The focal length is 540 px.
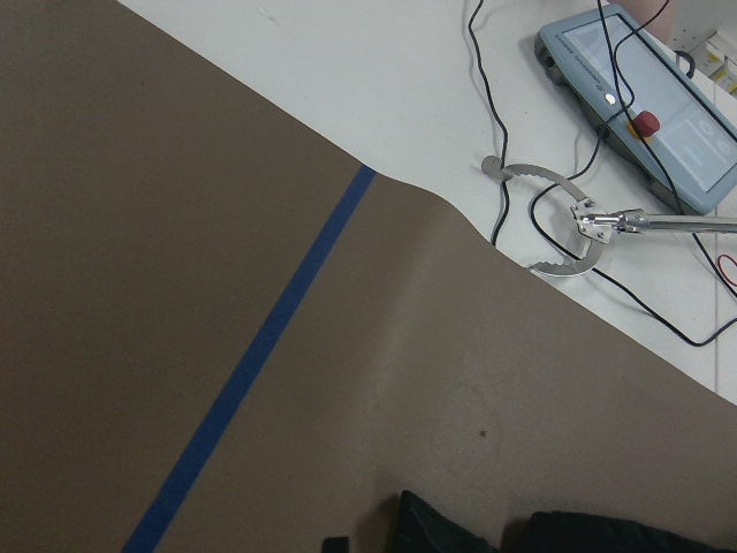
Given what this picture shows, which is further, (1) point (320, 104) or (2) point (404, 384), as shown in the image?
(1) point (320, 104)

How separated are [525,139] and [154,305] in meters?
0.468

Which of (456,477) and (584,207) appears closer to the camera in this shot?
(456,477)

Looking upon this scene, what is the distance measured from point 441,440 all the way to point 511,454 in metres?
0.042

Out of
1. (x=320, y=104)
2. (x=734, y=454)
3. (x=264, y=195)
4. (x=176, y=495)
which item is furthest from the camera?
(x=320, y=104)

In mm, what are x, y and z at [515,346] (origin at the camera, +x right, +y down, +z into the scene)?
(85, 39, 312)

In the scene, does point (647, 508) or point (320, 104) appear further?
point (320, 104)

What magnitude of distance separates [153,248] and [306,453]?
4.68 inches

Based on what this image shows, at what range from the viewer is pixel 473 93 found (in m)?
0.587

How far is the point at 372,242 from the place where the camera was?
0.997 feet

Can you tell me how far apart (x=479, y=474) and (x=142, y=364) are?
168 millimetres

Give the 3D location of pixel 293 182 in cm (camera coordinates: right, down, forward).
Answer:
(-4.3, -5.5, 30.1)

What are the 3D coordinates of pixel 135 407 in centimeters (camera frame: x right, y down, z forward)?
(-9.6, 5.2, 21.9)

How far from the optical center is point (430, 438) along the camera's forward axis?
26.5cm

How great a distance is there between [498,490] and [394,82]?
1.357 feet

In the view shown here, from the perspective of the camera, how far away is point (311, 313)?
0.269 meters

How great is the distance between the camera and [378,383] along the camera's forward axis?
0.875 feet

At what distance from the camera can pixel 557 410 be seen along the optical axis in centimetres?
30.4

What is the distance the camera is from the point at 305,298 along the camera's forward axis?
0.272 meters

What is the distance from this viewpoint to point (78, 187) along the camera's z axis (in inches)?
9.91

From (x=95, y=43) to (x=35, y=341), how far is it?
17.2cm

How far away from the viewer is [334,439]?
245 millimetres

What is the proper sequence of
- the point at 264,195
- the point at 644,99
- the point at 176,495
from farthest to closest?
the point at 644,99 > the point at 264,195 > the point at 176,495
